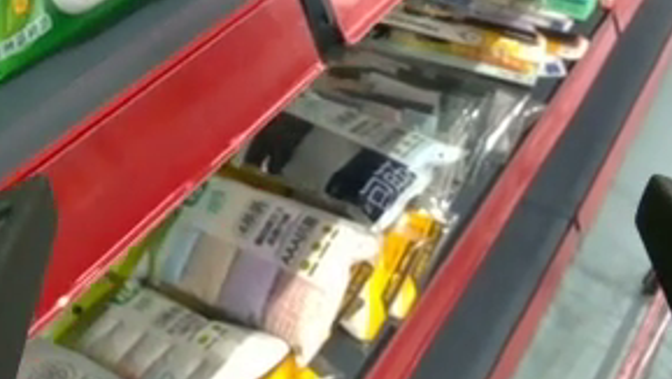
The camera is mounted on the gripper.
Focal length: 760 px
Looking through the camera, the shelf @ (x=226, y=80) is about 27.0 cm away.
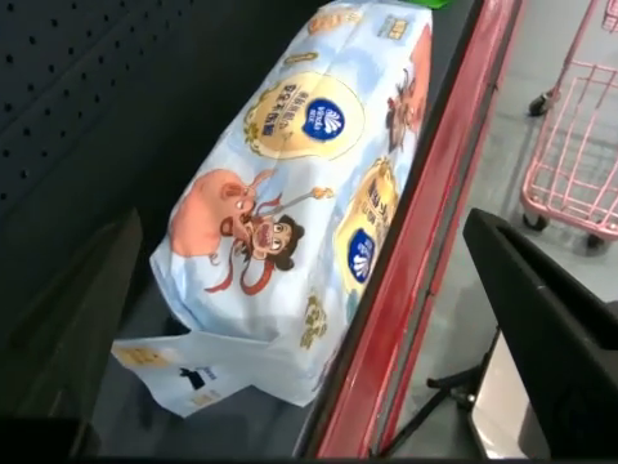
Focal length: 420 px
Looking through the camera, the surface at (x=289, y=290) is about 15.7 cm away.
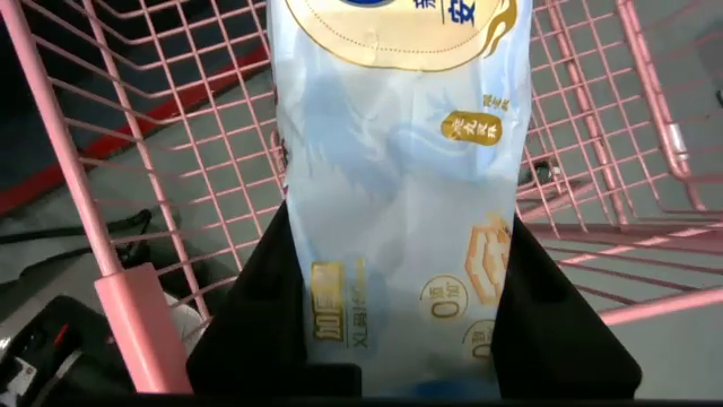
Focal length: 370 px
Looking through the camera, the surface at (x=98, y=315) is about 68.5 cm away.
